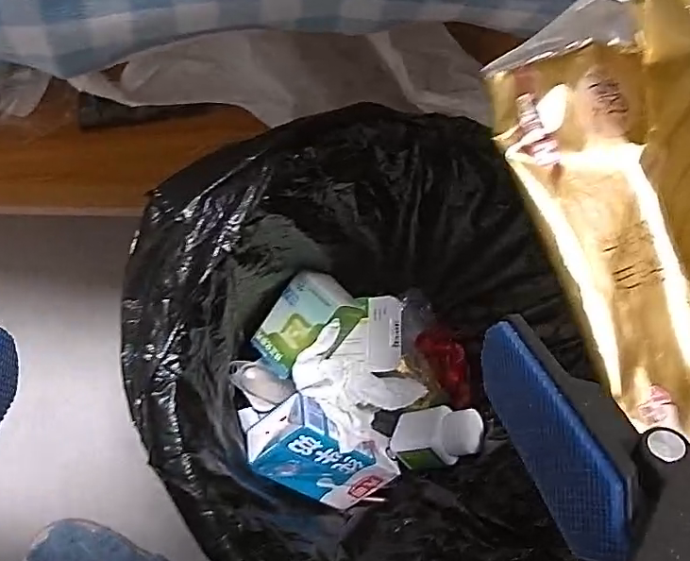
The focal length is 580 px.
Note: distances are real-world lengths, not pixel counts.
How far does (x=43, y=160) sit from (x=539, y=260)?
348 millimetres

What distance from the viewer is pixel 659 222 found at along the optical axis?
0.595 feet

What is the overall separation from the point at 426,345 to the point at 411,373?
0.026 m

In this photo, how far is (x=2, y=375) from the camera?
98 millimetres

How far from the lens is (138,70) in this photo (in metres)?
0.337

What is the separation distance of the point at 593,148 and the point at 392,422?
0.336m

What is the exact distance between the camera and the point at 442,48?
1.048 feet

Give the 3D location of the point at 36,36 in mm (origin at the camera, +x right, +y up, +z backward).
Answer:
(-106, 82, -167)

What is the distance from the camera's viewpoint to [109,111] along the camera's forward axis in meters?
0.363

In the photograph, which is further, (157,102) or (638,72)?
(157,102)

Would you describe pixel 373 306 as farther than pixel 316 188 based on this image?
Yes

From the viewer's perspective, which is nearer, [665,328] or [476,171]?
[665,328]

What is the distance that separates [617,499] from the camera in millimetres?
72

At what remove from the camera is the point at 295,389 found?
1.473ft

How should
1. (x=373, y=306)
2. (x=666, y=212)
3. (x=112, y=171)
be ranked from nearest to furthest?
(x=666, y=212) < (x=112, y=171) < (x=373, y=306)

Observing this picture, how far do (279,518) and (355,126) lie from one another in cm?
23.9

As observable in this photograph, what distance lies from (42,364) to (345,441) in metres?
0.285

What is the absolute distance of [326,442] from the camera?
420mm

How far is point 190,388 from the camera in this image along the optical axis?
0.266 m

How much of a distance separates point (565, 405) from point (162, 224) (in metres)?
0.210

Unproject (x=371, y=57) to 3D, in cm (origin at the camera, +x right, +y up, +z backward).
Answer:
(1.7, 12.5, -31.2)

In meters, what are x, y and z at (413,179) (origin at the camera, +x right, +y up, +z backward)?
(0.042, 0.059, -0.345)

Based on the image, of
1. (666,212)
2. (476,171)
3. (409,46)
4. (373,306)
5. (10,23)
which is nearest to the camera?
(10,23)
